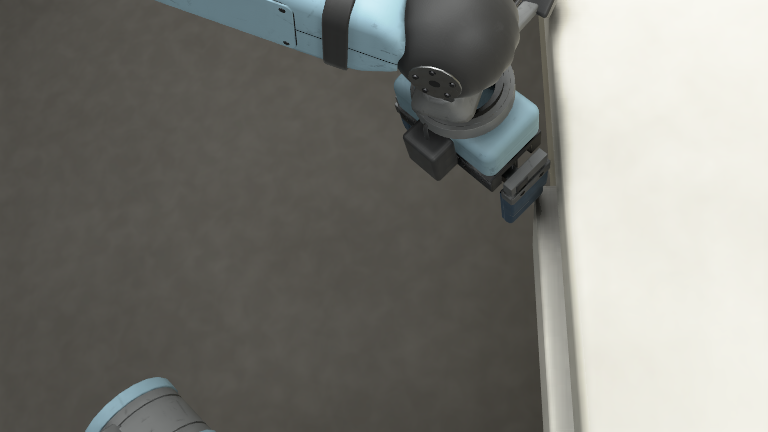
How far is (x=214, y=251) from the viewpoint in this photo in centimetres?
145.2

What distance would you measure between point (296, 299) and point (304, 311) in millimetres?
31

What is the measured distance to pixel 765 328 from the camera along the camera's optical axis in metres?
0.410

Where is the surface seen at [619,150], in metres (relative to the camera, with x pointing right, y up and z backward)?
(0.158, 0.044, -0.467)

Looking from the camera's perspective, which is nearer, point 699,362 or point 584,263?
point 699,362

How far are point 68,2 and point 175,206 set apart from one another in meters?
0.697

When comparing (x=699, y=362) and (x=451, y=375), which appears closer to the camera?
(x=699, y=362)

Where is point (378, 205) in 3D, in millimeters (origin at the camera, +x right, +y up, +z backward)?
(-11, 21, -1422)

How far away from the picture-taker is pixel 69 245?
152.3cm

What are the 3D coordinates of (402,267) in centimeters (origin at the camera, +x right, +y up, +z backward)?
(3.6, -10.1, -136.4)

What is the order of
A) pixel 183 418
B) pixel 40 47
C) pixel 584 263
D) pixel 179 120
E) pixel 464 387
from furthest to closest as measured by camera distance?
1. pixel 40 47
2. pixel 179 120
3. pixel 464 387
4. pixel 183 418
5. pixel 584 263

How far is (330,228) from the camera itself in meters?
1.423

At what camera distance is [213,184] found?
151.2cm

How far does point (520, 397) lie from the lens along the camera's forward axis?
1.235m

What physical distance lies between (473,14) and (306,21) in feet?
0.307

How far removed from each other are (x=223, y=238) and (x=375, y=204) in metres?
0.328

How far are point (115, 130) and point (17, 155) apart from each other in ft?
0.814

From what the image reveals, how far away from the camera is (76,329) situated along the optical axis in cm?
144.5

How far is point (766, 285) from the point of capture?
0.419 meters

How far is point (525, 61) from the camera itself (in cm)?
148.1

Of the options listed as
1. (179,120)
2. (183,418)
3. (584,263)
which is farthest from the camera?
(179,120)

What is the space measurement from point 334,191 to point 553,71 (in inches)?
38.30

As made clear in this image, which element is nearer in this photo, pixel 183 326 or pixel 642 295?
pixel 642 295
